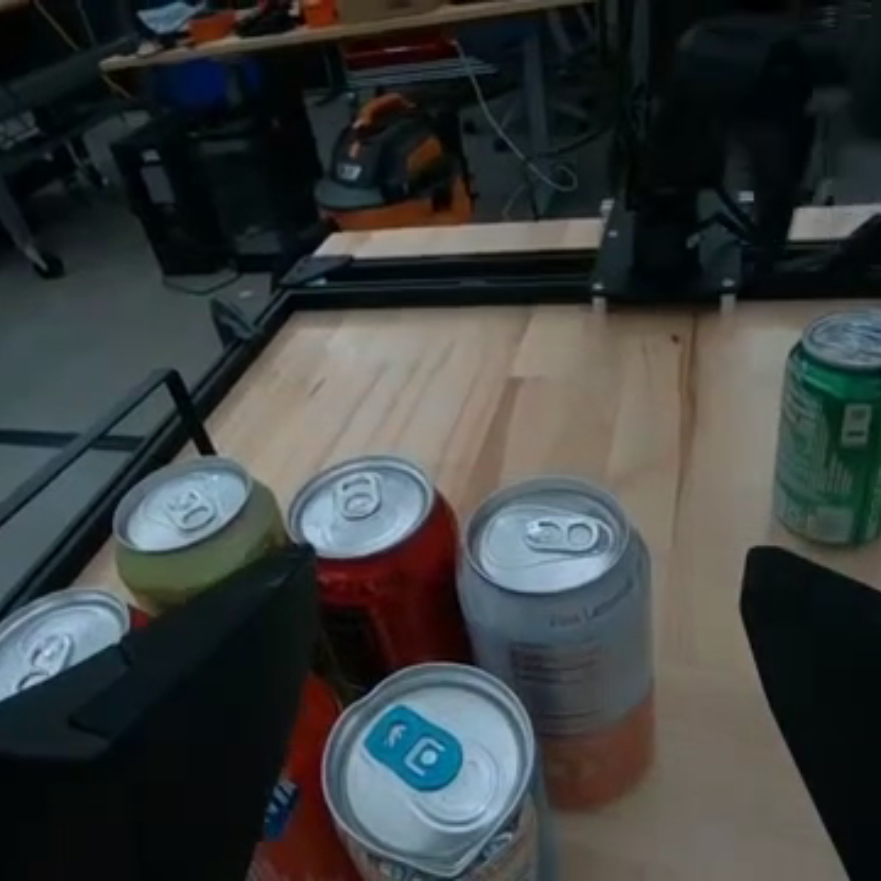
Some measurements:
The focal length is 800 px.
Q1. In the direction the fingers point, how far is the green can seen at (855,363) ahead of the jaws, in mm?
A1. Approximately 267 millimeters

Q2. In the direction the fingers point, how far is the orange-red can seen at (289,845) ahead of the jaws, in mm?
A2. Approximately 70 millimeters

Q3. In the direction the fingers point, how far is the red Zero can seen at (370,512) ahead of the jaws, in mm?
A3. Approximately 164 millimeters

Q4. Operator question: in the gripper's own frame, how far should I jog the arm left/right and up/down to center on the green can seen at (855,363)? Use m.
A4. Right 0.172 meters, down 0.034 meters

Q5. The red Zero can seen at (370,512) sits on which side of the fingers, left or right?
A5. Left

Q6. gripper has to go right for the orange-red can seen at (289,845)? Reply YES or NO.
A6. NO

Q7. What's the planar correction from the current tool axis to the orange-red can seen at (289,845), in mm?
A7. Left 59 millimeters, down 122 millimeters

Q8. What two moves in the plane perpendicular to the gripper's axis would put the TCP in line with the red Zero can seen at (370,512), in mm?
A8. Left 45 millimeters, down 64 millimeters

